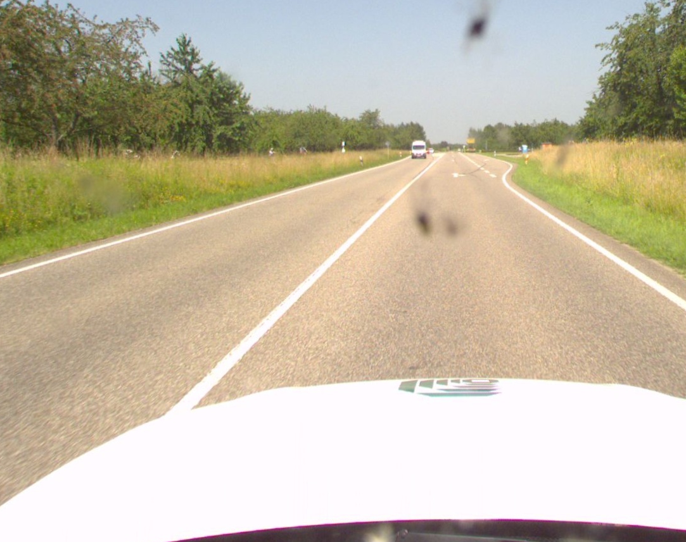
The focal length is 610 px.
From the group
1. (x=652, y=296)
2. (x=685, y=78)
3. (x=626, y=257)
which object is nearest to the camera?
(x=652, y=296)

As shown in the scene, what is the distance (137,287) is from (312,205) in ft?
32.4

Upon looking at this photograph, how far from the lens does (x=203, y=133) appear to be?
44.0m

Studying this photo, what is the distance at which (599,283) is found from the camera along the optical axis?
21.7 feet

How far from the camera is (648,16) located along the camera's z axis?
4116 centimetres

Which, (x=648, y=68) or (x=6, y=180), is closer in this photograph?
(x=6, y=180)

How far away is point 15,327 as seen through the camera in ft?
20.1

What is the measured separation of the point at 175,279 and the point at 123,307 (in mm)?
1267

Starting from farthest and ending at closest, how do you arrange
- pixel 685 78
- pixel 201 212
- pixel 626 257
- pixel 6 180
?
1. pixel 685 78
2. pixel 201 212
3. pixel 6 180
4. pixel 626 257

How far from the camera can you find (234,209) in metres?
16.6

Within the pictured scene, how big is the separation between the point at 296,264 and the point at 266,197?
12.5 m

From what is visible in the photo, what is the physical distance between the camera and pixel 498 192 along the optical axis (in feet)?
66.1

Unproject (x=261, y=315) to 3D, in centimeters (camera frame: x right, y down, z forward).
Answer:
(-70, 37, 611)

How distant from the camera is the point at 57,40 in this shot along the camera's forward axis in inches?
1189

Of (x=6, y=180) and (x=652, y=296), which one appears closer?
(x=652, y=296)

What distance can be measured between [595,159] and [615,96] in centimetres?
1898

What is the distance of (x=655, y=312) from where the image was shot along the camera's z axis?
545 cm

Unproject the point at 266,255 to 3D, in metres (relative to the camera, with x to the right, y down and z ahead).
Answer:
(-1.05, -0.27, 9.37)

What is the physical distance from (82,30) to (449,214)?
94.3ft

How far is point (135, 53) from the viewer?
33.0 metres

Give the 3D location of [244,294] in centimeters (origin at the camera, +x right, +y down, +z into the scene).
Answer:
(-99, 21, 697)

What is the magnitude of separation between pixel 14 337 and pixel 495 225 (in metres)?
8.34

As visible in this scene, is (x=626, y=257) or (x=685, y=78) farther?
(x=685, y=78)
